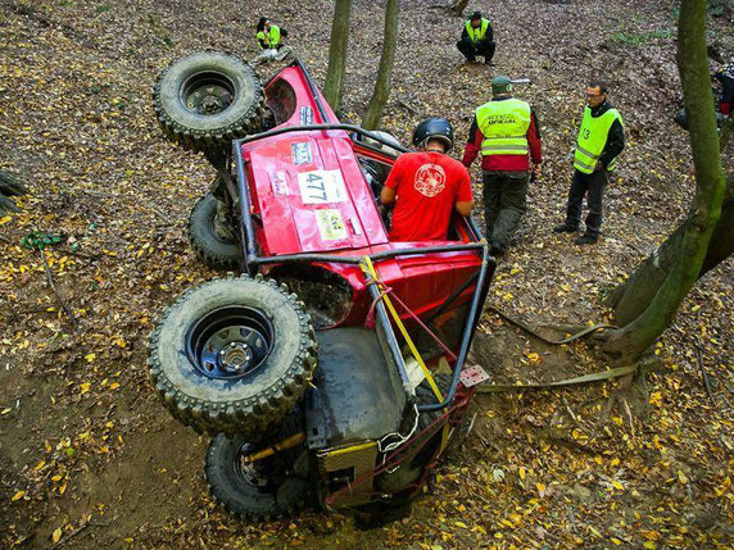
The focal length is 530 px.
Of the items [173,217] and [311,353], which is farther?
[173,217]

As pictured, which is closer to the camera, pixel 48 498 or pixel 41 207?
pixel 48 498

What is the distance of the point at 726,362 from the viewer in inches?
212

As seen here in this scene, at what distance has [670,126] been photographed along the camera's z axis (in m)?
9.62

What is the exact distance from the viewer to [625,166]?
858 cm

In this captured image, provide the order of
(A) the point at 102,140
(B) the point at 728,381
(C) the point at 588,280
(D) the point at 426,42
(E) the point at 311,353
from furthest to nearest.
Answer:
1. (D) the point at 426,42
2. (A) the point at 102,140
3. (C) the point at 588,280
4. (B) the point at 728,381
5. (E) the point at 311,353

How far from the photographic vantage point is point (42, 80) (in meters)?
8.60

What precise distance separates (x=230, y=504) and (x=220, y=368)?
53.0 inches

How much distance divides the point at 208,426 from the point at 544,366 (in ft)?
11.5

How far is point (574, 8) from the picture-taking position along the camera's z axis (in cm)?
1545

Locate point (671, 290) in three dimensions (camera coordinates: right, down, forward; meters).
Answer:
(2.69, 0.14, 4.66)

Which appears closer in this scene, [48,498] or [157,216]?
[48,498]

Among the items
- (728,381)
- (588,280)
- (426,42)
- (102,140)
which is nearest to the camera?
(728,381)

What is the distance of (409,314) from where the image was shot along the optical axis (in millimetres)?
3942

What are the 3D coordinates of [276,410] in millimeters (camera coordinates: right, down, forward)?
(-506, 761, 2940)

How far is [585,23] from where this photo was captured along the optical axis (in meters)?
14.0

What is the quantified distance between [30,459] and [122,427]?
27.8 inches

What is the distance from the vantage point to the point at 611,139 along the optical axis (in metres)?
5.95

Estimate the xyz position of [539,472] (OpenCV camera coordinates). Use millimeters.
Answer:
(1474, 1689, 4500)

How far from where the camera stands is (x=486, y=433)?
4733 mm

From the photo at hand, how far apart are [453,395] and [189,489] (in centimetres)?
247

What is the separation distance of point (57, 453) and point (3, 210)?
124 inches

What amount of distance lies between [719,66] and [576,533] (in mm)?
11874
